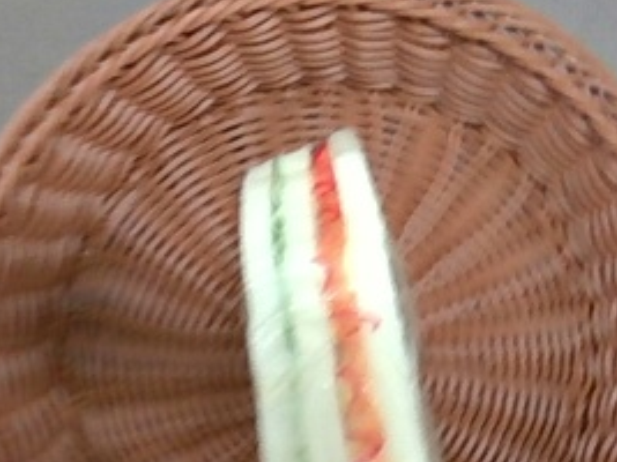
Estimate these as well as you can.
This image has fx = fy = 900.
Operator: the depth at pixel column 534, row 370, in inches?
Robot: 14.2 in
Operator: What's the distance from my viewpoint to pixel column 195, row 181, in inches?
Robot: 14.4 in
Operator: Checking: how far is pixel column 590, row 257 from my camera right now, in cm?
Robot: 35.6 cm
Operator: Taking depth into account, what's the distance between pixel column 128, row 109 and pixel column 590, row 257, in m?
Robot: 0.187 m
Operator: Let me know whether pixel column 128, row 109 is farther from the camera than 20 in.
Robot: no
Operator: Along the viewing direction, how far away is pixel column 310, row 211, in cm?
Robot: 31.1 cm
